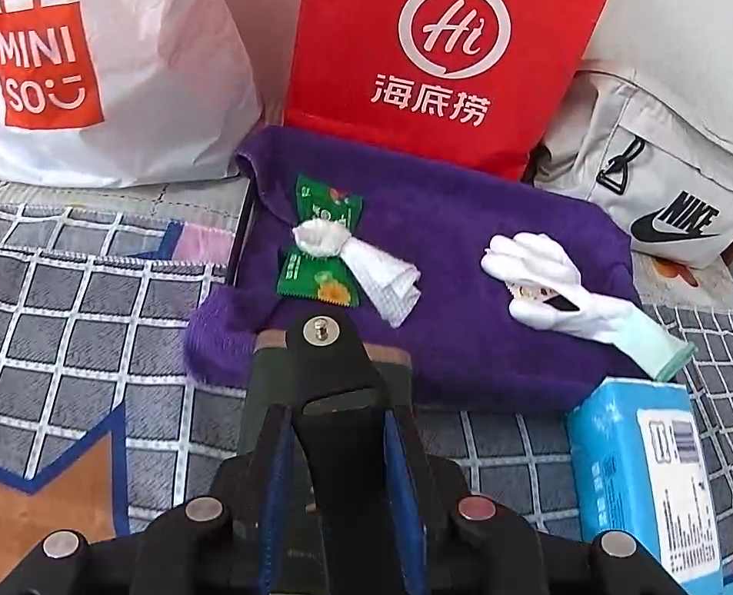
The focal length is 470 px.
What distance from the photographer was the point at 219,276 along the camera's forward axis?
12.09 inches

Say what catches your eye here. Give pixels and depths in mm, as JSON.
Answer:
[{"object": "blue tissue pack", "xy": [645, 481], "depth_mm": 228}, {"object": "white glove", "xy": [545, 274], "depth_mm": 360}, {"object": "red paper bag", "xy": [445, 20], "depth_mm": 302}, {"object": "green packet", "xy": [319, 278], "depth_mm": 312}, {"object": "white Miniso plastic bag", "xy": [99, 51], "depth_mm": 214}, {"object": "small white cloth", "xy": [368, 266], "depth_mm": 313}]

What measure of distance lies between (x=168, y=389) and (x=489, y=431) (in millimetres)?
199

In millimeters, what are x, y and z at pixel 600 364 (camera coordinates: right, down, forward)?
(189, 54, 346)

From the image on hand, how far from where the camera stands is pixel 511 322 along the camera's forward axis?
1.140 ft

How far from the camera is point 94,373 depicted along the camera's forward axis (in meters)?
0.24

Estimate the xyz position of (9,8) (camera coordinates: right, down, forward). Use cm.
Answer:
(-20.5, -17.2, 17.8)

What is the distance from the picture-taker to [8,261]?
0.26 meters

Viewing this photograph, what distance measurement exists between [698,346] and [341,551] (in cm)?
46.5

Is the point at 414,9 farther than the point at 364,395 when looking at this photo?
Yes

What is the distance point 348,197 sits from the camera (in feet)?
1.25

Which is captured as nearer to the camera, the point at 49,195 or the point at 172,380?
the point at 172,380

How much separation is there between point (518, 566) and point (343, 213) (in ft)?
1.07

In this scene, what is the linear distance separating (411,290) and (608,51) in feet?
1.27

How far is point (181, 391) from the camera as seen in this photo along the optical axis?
0.25 m

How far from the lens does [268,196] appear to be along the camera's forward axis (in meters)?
0.34

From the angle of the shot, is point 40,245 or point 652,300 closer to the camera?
point 40,245

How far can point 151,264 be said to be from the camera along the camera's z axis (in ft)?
0.98
